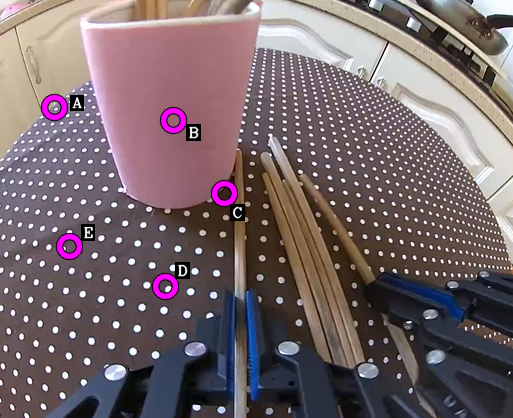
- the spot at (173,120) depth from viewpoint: 10 centimetres
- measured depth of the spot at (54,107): 19 centimetres
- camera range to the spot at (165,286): 12 centimetres
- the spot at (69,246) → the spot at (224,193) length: 10 centimetres
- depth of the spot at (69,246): 12 centimetres
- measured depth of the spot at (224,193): 16 centimetres
